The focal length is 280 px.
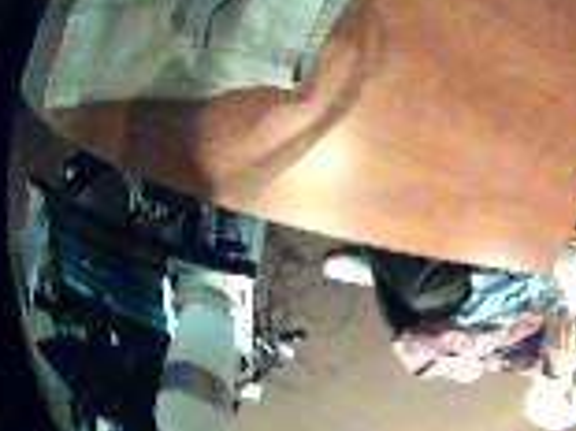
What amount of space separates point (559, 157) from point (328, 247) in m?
1.000

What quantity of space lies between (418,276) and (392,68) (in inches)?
17.78

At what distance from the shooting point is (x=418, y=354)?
57.1 cm

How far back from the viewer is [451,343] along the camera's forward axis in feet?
1.710

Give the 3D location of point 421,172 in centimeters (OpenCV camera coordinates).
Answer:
(14.5, -5.0, 30.1)

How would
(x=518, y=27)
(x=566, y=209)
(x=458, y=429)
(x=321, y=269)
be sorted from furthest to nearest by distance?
(x=458, y=429) → (x=321, y=269) → (x=566, y=209) → (x=518, y=27)

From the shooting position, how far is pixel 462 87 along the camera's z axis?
25.8cm

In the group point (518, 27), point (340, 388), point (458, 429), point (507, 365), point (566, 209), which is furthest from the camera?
point (458, 429)

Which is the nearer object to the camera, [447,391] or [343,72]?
[343,72]

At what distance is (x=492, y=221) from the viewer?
31.1cm

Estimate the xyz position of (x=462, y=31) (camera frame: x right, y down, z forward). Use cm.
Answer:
(15.5, -20.8, 23.6)

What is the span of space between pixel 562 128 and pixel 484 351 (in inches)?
20.87

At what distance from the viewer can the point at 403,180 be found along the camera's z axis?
0.308m

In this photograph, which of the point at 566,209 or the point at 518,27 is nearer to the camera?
the point at 518,27

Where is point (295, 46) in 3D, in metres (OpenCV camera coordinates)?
(-0.011, -0.147, 0.257)

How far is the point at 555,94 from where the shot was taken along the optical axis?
23.0 centimetres

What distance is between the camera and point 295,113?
0.299m

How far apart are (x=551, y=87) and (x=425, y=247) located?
285 millimetres

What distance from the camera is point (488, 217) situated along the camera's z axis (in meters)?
0.309

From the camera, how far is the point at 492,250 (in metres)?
0.328

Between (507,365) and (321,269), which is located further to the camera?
(321,269)

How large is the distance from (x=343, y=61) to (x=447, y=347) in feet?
1.909

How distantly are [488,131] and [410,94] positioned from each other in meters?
0.110
